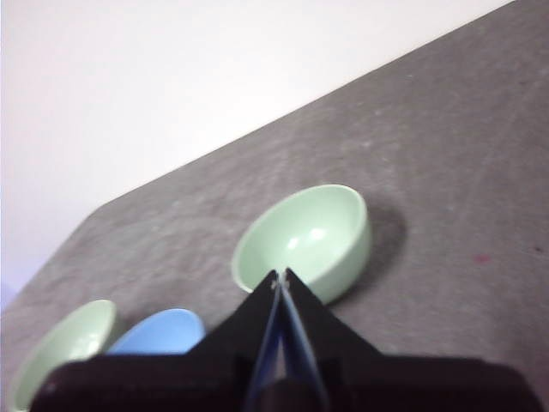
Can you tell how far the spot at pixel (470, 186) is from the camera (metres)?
0.359 metres.
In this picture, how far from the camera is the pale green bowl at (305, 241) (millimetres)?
411 millimetres.
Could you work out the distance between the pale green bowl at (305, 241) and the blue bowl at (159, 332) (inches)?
6.7 inches.
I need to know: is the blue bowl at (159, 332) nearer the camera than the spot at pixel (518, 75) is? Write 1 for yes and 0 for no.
1
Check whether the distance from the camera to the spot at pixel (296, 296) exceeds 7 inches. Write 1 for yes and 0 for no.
0
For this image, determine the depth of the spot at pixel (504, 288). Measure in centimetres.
26.7 centimetres.
